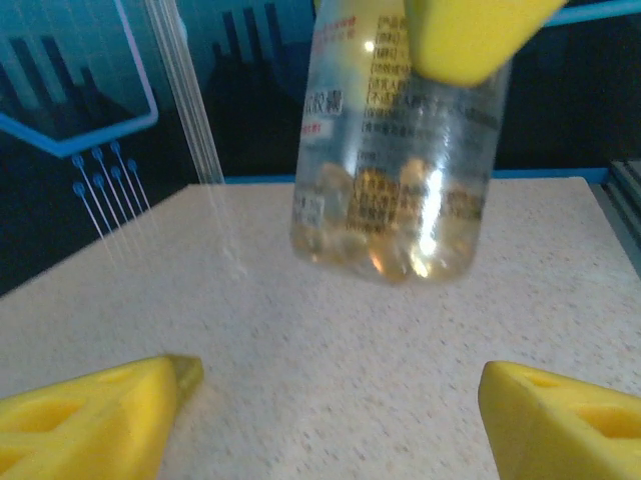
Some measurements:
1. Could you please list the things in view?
Clear labelled bottle with golden contents, yellow gripper fingers, another yellow piece, speckled pale surface, dark blue patterned background
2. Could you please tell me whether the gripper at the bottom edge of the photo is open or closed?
It is open.
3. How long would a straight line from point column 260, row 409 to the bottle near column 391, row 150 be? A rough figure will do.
Around 253 mm
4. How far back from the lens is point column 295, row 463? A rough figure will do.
Around 242 mm
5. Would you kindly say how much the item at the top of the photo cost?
Sorry, the photo can't tell me that.
